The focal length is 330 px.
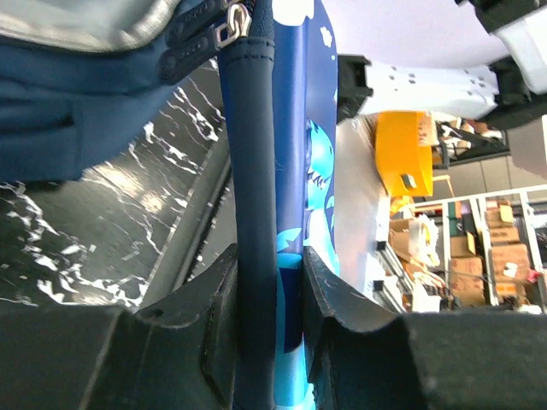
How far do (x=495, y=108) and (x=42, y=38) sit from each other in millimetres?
538

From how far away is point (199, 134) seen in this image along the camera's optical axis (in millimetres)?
405

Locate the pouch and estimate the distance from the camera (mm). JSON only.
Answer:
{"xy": [286, 153], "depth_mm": 128}

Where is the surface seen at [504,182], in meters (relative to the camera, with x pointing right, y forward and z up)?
(2.627, 3.767, 0.295)

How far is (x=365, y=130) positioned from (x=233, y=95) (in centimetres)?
86.8

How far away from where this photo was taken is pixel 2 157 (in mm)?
183

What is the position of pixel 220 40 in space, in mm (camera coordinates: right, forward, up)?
(-17, 107, 54)

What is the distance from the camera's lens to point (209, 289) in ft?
0.295

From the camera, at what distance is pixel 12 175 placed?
197mm

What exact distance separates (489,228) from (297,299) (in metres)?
3.804

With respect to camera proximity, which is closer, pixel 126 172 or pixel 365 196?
pixel 126 172

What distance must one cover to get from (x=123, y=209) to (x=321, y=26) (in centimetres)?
23.7

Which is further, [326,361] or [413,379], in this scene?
[326,361]

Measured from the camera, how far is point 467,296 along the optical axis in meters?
3.120

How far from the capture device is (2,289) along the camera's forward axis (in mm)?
227

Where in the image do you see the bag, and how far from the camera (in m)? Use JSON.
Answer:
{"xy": [77, 94], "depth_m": 0.199}

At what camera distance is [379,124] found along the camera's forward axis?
97.1 centimetres

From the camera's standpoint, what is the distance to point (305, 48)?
0.132 meters
